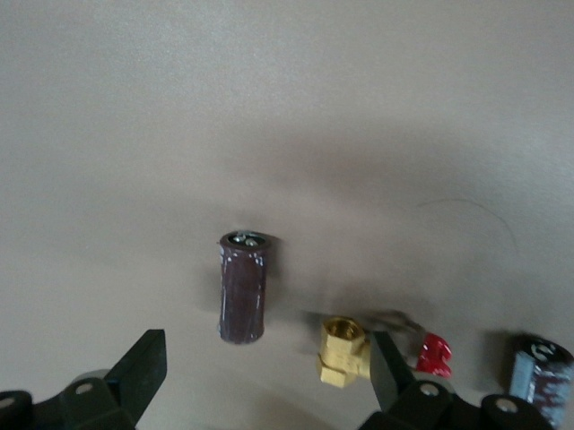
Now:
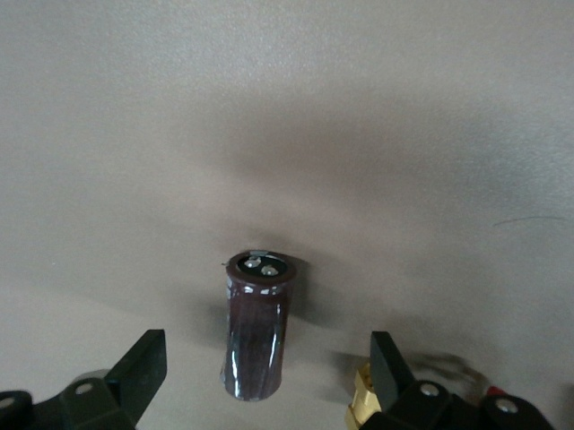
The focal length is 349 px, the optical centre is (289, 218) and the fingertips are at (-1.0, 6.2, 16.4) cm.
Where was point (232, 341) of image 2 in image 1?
[225, 296]
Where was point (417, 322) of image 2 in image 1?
[368, 285]
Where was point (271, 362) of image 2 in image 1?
[255, 313]
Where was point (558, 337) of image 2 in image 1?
[473, 292]
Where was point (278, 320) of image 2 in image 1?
[259, 278]
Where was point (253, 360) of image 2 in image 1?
[241, 310]
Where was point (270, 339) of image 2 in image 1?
[254, 294]
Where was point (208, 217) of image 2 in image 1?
[205, 207]
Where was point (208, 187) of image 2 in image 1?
[205, 184]
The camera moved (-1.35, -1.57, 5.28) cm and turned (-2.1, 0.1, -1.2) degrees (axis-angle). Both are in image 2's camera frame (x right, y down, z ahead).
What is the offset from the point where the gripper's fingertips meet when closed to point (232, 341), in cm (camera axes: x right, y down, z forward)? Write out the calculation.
Match in image 1: (225, 296)
Lens distortion: small
With the camera's turn undone = (225, 296) rotated by (2.1, -0.1, 1.2) degrees = (223, 281)
Parallax in y = 281 - 341 = -60 px
Pixels from centre = 281 - 218 = 63 px
Depth = (focal length * move down - pixels from centre * move ahead) / parallax = (349 * (-1.57) - 63 * 5.28) / (-60) = (-547.93 - 332.64) / (-60) = -880.57 / (-60) = 14.7 cm
Right of the camera = (x - centre x) * depth / focal length = (232 - 289) * 14.7 / 349 = -2.4 cm
Down from the camera = (y - centre y) * depth / focal length = (341 - 218) * 14.7 / 349 = 5.2 cm
From the fingertips = (right, down, depth) - fingertips = (-2.4, 5.2, 14.7) - (-1.0, 6.2, 16.4) = (-1.4, -1.0, -1.7) cm
Would the fingertips close on that exact spot? maybe
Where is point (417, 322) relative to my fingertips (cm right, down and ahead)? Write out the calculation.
Match in image 1: (368, 285)
Lens distortion: small
With the camera's turn undone = (368, 285) rotated by (2.1, -0.1, 1.2) degrees = (366, 273)
Parallax in x = 366 - 417 = -51 px
Pixels from centre = 366 - 289 = 77 px
Depth = (focal length * move right - pixels from centre * move ahead) / parallax = (349 * (-1.35) - 77 * 5.28) / (-51) = (-471.15 - 406.56) / (-51) = -877.71 / (-51) = 17.2 cm
Right of the camera = (x - centre x) * depth / focal length = (417 - 289) * 17.2 / 349 = 6.3 cm
Down from the camera = (y - centre y) * depth / focal length = (322 - 218) * 17.2 / 349 = 5.1 cm
From the fingertips = (right, down, depth) - fingertips = (6.3, 5.1, 17.2) - (-1.0, 6.2, 16.4) = (7.3, -1.1, 0.8) cm
Would the fingertips close on that exact spot? no
